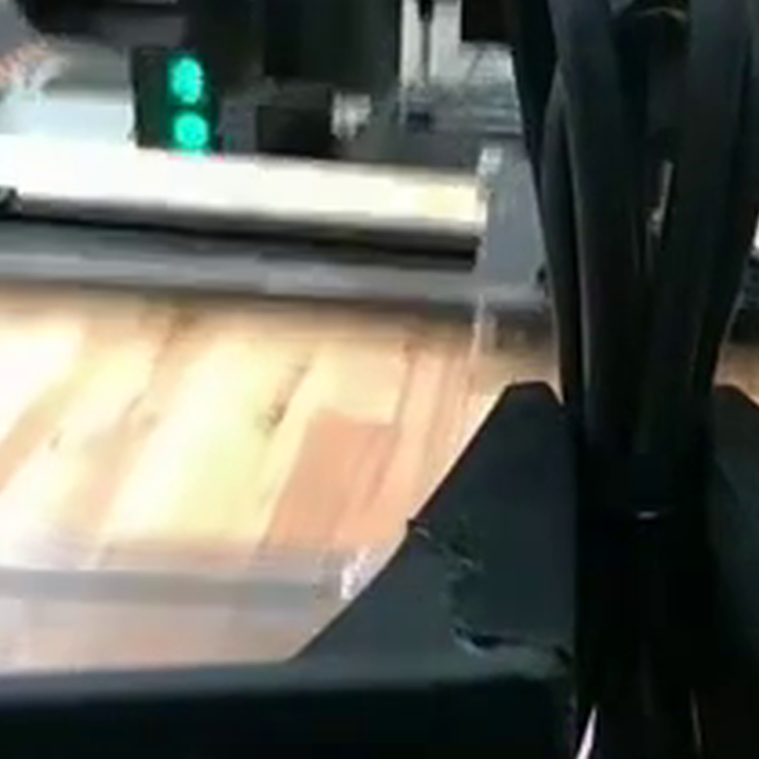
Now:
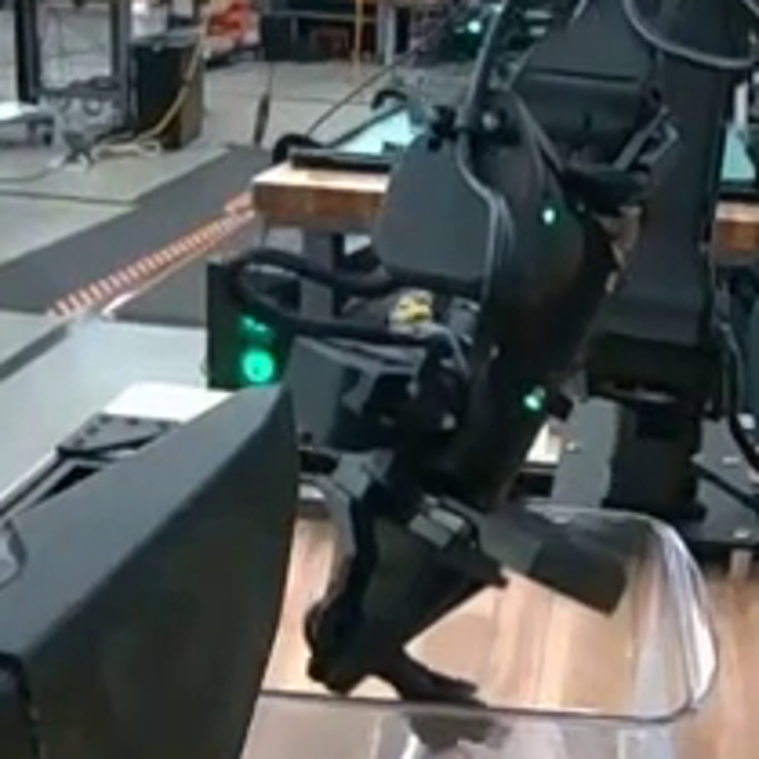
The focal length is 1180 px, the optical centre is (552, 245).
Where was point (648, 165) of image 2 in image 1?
moved
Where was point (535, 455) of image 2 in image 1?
[461, 220]
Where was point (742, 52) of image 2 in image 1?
moved
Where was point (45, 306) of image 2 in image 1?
out of view
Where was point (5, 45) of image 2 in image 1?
out of view
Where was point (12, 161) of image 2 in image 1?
out of view
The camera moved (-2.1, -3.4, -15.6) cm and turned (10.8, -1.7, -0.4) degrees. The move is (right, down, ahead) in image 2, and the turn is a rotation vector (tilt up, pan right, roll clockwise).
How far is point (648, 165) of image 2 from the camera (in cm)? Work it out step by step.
In image 1: it moved, so can't triangulate
Depth: about 45.4 cm
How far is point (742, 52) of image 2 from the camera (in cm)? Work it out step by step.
In image 1: it moved, so can't triangulate
Depth: about 53.1 cm
